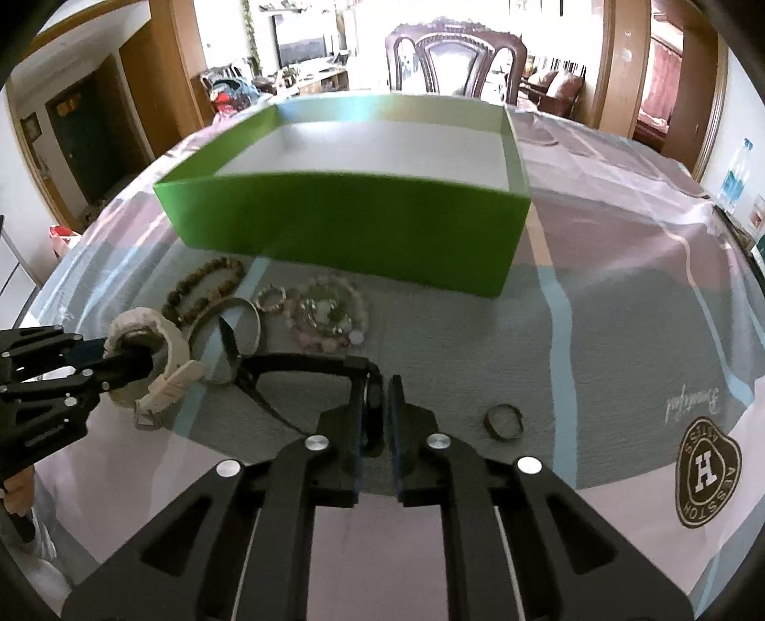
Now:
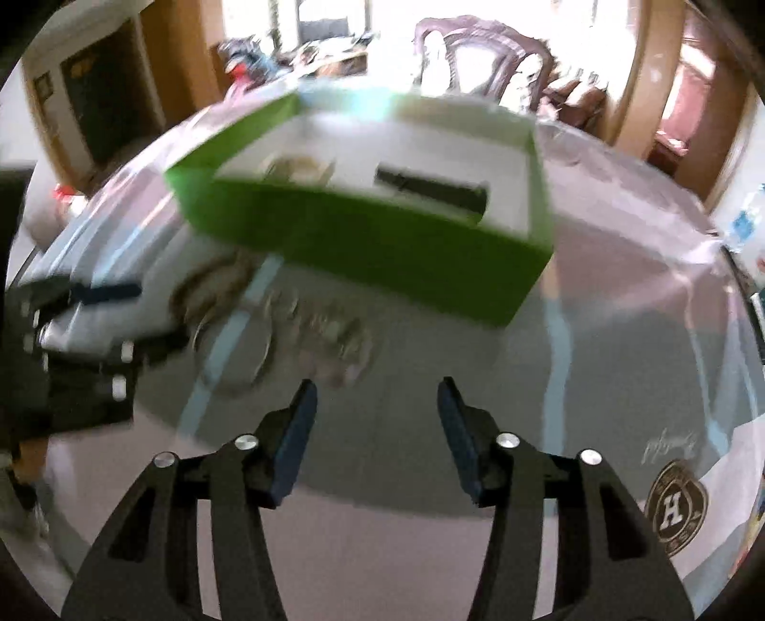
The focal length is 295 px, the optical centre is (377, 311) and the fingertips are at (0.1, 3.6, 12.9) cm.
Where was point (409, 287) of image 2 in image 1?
[398, 269]
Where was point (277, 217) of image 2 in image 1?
[265, 216]
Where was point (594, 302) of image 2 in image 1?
[589, 266]
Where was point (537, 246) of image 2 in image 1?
[512, 195]
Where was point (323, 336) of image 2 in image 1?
[314, 317]
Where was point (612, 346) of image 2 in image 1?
[614, 307]
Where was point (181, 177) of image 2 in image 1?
[170, 190]
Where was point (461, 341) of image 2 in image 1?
[455, 311]
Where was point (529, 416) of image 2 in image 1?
[537, 379]
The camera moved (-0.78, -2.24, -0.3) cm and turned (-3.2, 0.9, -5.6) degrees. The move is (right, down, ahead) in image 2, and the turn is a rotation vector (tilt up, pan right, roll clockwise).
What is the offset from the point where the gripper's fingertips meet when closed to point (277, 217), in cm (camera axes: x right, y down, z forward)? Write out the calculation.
Match in image 1: (265, 216)
Lens distortion: too large to triangulate
Estimated depth ≈ 16.9 cm
Right of the camera ≈ -6.2 cm
Down from the camera ≈ -5.9 cm
Offset = (right, down, depth) - fingertips = (-6.2, -5.9, 16.9) - (0.1, 3.6, 12.9) = (-6.3, -9.5, 4.0) cm
Between the fingers? no
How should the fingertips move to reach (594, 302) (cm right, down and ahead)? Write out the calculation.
Match in image 1: (589, 266)
Lens distortion: too large to triangulate
Estimated depth ≈ 19.1 cm
Right of the camera ≈ 17.5 cm
Down from the camera ≈ -0.7 cm
Offset = (right, down, depth) - fingertips = (17.5, -0.7, 19.1) - (0.1, 3.6, 12.9) = (17.4, -4.3, 6.2) cm
Between the fingers? no
